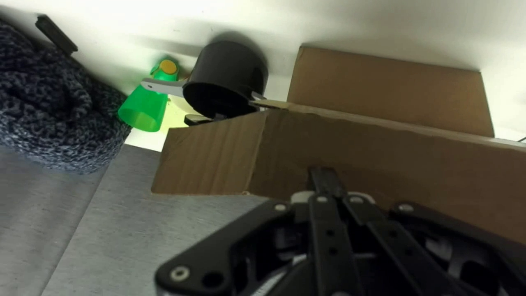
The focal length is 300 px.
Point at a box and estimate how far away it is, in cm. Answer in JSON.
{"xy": [399, 91], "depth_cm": 35.7}
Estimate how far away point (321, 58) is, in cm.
39.7
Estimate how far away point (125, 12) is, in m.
0.440
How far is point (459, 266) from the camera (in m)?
0.104
